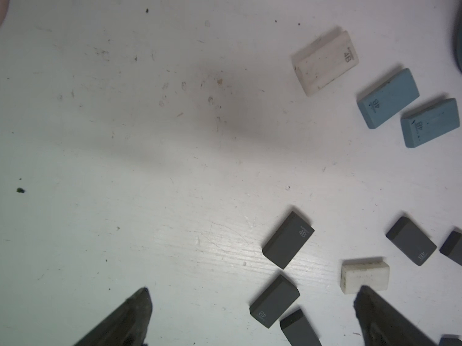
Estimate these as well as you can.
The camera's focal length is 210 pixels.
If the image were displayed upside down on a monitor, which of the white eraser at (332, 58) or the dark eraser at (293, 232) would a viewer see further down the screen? the white eraser
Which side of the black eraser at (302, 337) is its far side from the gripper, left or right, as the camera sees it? right
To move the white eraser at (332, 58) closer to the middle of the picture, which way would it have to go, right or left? left
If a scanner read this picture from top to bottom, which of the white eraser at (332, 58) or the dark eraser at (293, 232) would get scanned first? the white eraser
